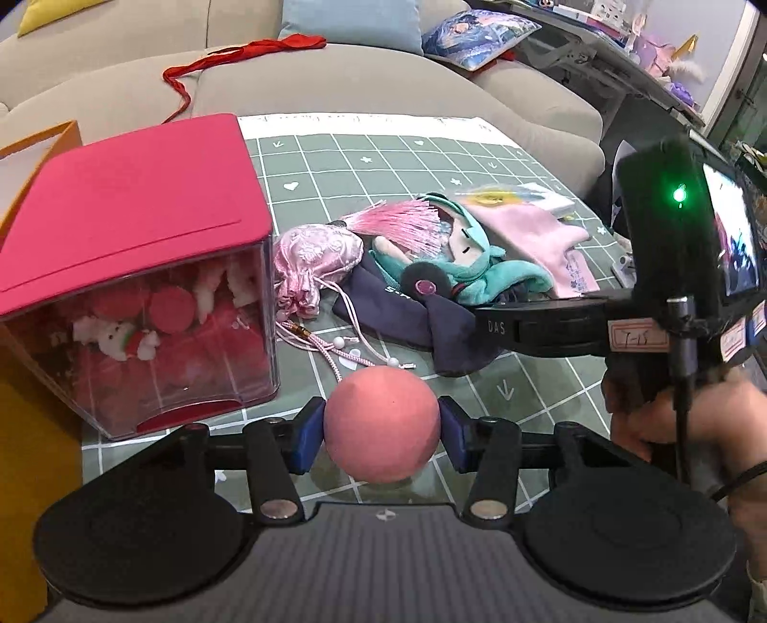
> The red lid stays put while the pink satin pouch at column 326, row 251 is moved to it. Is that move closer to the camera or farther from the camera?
closer
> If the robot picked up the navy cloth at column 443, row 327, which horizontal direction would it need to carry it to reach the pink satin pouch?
left
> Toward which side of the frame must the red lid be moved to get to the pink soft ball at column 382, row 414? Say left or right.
right
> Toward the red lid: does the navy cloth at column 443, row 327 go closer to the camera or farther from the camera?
closer
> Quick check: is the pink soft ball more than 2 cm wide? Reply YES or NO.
YES
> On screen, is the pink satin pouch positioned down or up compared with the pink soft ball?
up
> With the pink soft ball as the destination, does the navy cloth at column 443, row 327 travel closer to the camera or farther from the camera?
closer
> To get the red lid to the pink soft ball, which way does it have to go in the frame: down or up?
down
